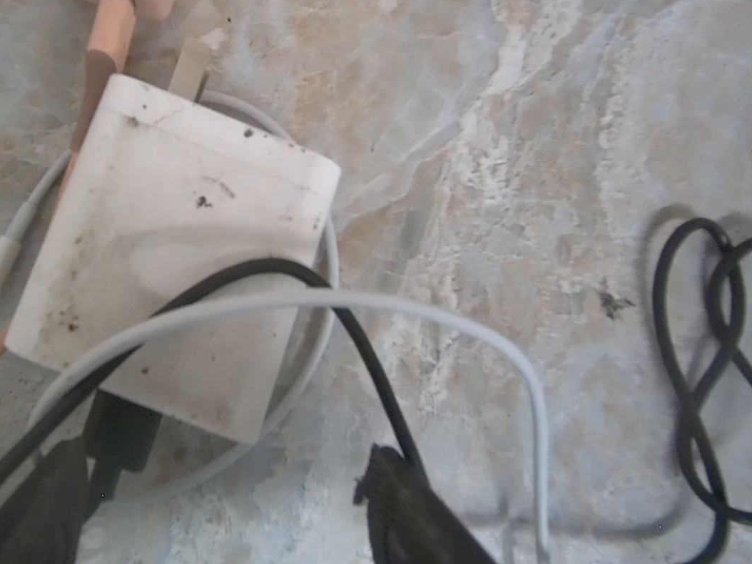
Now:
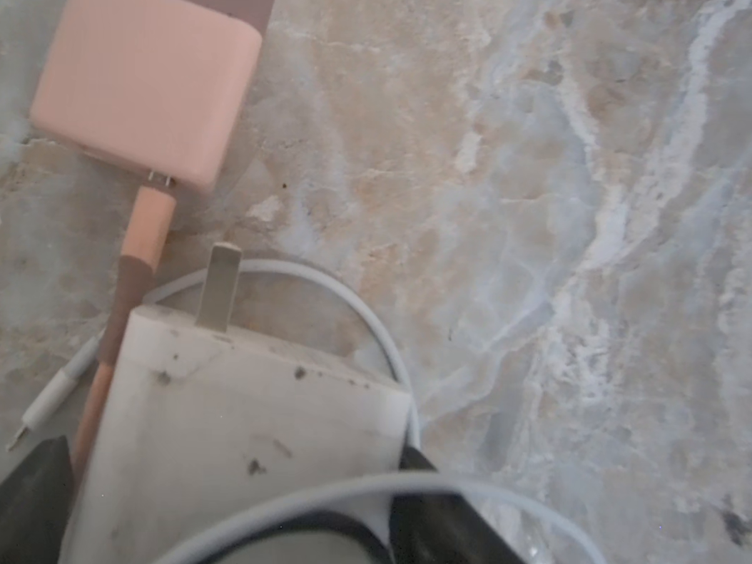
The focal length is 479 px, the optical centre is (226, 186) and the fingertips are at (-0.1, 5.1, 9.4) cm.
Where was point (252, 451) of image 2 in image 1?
[201, 189]
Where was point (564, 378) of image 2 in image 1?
[470, 183]
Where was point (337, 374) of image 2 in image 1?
[279, 138]
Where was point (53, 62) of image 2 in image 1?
out of view
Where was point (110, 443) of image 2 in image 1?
[83, 170]
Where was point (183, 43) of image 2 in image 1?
out of view
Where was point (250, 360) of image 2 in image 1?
[206, 117]
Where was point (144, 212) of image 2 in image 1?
[106, 14]
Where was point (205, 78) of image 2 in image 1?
out of view
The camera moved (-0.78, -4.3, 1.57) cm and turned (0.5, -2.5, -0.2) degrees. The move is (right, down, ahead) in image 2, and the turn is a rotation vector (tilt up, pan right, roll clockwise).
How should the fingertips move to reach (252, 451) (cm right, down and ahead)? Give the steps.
In image 1: (201, 189)
Lens distortion: small
Corrected for the turn = (201, 189) rotated by (-0.5, 2.5, 0.2) degrees = (222, 193)
Parallax in y = 193 − 451 = -258 px
Pixels from centre = 193 − 186 = 7 px
Depth = (focal length × move down − pixels from centre × move ahead) ÷ parallax = (479 × (-4.3) − 7 × 1.57) ÷ (-258) = (-2059.7 − 10.99) ÷ (-258) = -2070.69 ÷ (-258) = 8.0 cm
Right of the camera ≈ 0.4 cm
Down from the camera ≈ 4.1 cm
Offset = (right, down, depth) − fingertips = (0.4, 4.1, 8.0) − (-0.1, 5.1, 9.4) = (0.5, -1.0, -1.4) cm
Would the fingertips close on that exact spot? maybe
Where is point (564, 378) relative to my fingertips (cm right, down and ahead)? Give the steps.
In image 1: (470, 183)
Lens distortion: small
Corrected for the turn = (470, 183) rotated by (-0.5, 2.5, 0.2) degrees = (497, 188)
Parallax in y = 188 − 378 = -190 px
Pixels from centre = 188 − 186 = 2 px
Depth = (focal length × move down − pixels from centre × move ahead) ÷ parallax = (479 × (-4.3) − 2 × 1.57) ÷ (-190) = (-2059.7 − 3.14) ÷ (-190) = -2062.84 ÷ (-190) = 10.9 cm
Right of the camera ≈ 7.8 cm
Down from the camera ≈ 4.0 cm
Offset = (right, down, depth) − fingertips = (7.8, 4.0, 10.9) − (-0.1, 5.1, 9.4) = (7.9, -1.1, 1.5) cm
Would the fingertips close on that exact spot? no
